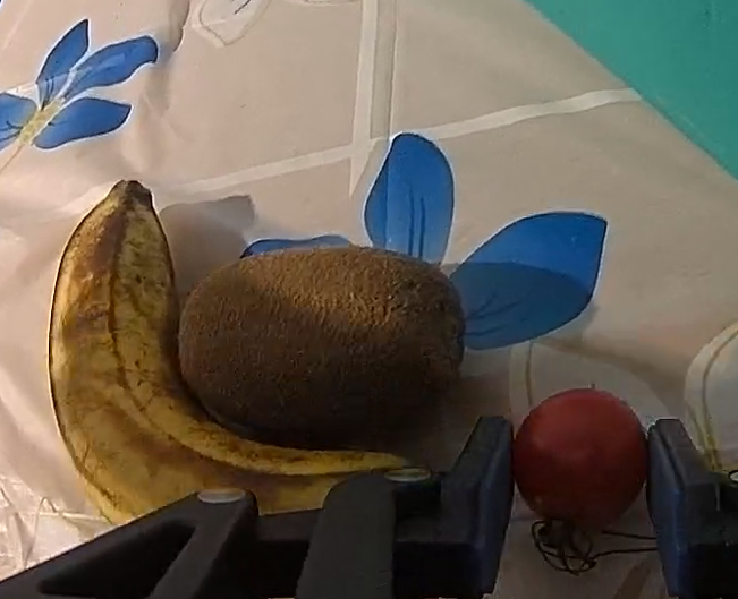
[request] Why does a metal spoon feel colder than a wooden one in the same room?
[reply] Metal conducts heat away from your hand faster than wood does.
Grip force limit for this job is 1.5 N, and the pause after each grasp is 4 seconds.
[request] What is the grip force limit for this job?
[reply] 1.5 N
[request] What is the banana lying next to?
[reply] The banana curves around the left and lower side of a brown, fuzzy kiwi.
[request] the depth at the smaller red fruit at pixel (580, 456)?
[reply] About 13.1 centimeters
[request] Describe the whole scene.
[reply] Some fruit rests on a pale cloth printed with blue flowers and light lines. A browned yellow banana curls around a fuzzy brown kiwi, and black gripper jaws are on either side of a round red fruit. A plain teal area shows in the upper right corner.
[request] Okay, the worktop at pixel (689, 238) versus the point at (60, 581): which one's closer to the camera?
[reply] The point at (60, 581)
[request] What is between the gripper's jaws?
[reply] A round red fruit
[request] Determine the distance from the point at (204, 148) to the smaller red fruit at pixel (580, 456).
[reply] About 18.6 centimeters
